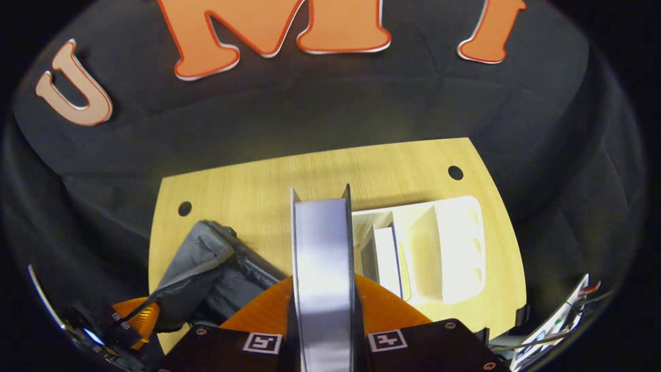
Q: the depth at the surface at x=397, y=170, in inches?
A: 23.9in.
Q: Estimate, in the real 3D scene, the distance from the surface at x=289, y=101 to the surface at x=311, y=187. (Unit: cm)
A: Around 27.5cm.
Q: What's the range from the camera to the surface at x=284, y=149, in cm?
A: 57.5cm from the camera.
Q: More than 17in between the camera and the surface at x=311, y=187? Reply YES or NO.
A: YES.
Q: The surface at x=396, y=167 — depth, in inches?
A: Its depth is about 24.0in.
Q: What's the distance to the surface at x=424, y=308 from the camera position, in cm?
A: 40.3cm.
